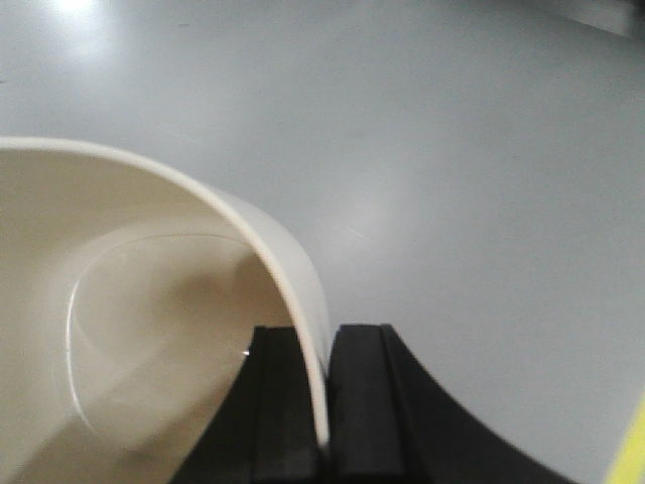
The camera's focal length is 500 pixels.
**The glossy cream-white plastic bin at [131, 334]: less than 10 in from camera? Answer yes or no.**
Yes.

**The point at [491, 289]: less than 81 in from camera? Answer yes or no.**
Yes.

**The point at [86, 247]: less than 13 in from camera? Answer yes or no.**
Yes.

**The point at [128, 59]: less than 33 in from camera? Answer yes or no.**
No.

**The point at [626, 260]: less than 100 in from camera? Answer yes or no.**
Yes.

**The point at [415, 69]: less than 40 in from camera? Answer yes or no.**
No.

